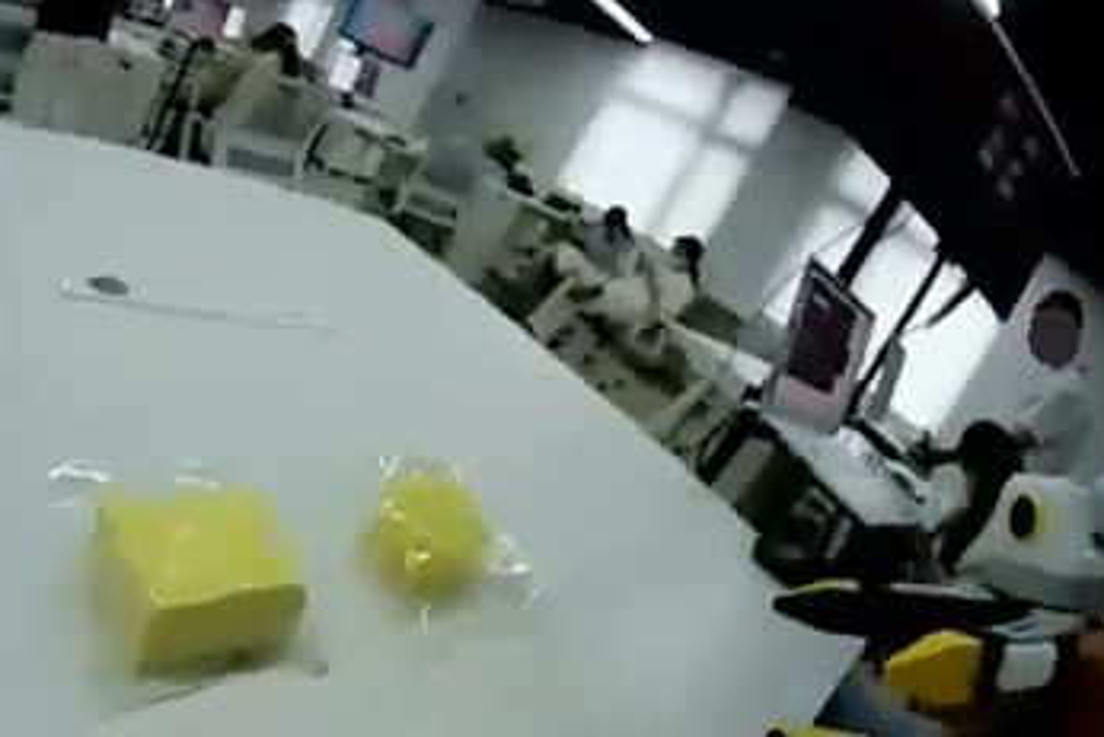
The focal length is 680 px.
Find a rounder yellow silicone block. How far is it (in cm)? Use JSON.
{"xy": [429, 524], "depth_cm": 40.6}
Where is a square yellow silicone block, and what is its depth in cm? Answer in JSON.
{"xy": [199, 579], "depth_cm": 26.7}
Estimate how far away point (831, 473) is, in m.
0.879
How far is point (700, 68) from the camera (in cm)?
495.9
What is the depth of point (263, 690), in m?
0.283
